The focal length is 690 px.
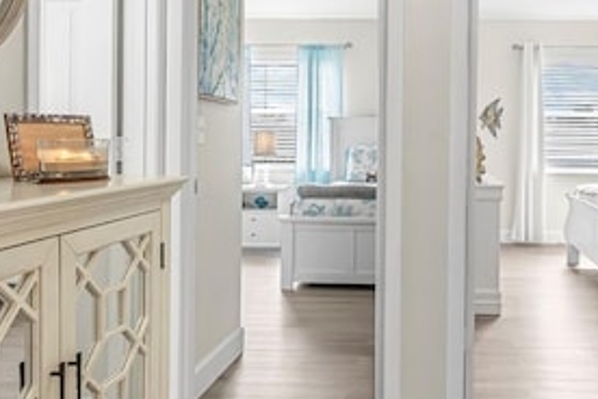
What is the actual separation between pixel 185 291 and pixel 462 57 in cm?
142

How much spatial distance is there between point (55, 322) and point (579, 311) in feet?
12.5

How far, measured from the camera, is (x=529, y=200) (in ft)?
23.6

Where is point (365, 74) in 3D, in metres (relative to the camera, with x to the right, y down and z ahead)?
(0.73, -1.36, 7.46)

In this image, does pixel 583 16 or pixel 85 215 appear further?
pixel 583 16

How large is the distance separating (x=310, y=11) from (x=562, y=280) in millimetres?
3801

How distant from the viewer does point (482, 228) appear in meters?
4.34

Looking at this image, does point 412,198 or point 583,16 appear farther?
point 583,16

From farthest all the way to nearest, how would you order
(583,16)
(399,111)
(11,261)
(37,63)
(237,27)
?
(583,16)
(237,27)
(399,111)
(37,63)
(11,261)

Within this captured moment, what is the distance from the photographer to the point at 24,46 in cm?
191

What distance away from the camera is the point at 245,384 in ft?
10.8

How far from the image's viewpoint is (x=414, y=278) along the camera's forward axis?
2.62 meters

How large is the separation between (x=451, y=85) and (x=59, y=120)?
1396 millimetres

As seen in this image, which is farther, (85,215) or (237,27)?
(237,27)

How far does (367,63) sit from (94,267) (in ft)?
20.8

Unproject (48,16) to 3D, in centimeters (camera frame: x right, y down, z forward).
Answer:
(-88, -66, 263)

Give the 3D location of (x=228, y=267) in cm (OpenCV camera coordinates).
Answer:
(-32, 32, 353)

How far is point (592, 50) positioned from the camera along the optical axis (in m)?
6.93

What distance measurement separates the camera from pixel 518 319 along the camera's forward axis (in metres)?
4.22

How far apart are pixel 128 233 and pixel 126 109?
1.26 m

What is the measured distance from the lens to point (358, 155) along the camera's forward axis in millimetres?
7208

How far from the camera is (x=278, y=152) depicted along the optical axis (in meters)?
7.70

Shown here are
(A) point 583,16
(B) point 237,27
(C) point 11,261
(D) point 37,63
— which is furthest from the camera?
(A) point 583,16
